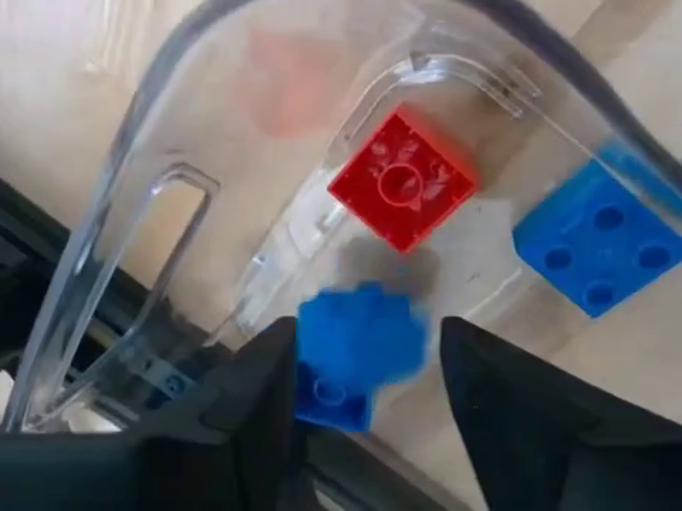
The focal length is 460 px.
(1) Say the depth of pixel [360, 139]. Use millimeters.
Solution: About 157 mm
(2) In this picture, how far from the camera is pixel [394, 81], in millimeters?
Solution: About 146 mm
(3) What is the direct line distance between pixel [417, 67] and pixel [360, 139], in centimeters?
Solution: About 2.9 cm
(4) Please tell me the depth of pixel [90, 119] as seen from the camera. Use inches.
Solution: About 7.2 in
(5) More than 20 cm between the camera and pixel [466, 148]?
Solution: No
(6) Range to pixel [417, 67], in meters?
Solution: About 0.142 m
